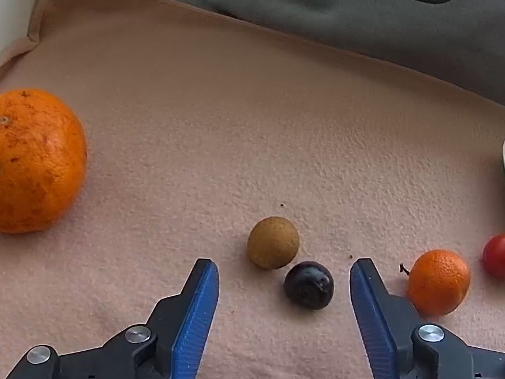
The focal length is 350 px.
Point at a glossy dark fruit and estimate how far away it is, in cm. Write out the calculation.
Location: (308, 285)
Endpoints: (287, 273), (332, 296)
Span in the image = √((332 - 287)² + (296 - 273)²) = 51 px
Actual span ≈ 2.3 cm
Depth = focal length × actual span / span in the image = 350 × 2.3 / 51 = 15.8 cm
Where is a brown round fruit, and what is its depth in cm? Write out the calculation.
Location: (274, 242)
Endpoints: (273, 216), (273, 269)
Span in the image = 269 - 216 = 53 px
Actual span ≈ 2.5 cm
Depth = focal length × actual span / span in the image = 350 × 2.5 / 53 = 16.5 cm
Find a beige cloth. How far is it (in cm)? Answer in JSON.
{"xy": [217, 124], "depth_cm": 22.1}
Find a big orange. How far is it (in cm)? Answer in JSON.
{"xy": [22, 150], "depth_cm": 11.5}
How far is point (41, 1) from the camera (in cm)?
20.9
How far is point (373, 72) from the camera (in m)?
0.321
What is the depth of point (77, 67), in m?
0.216
